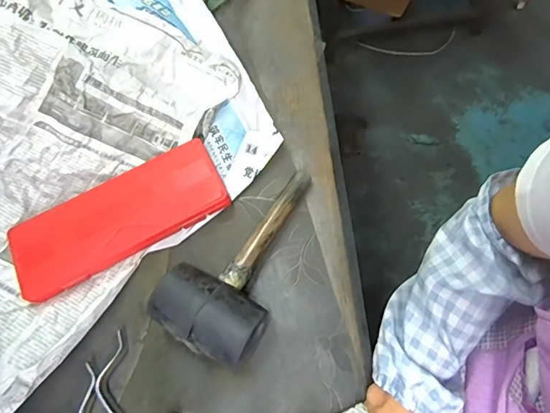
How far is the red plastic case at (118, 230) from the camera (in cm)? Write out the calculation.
Edge pixels: (15, 273), (217, 171)
Actual size ≈ 27.5 cm
Size in the image = √((217 - 15)² + (273 - 171)²) = 226 px
Focal length ≈ 430 px
Distance from the camera = focal length × actual size / size in the image = 430 × 27.5 / 226 = 52.3 cm
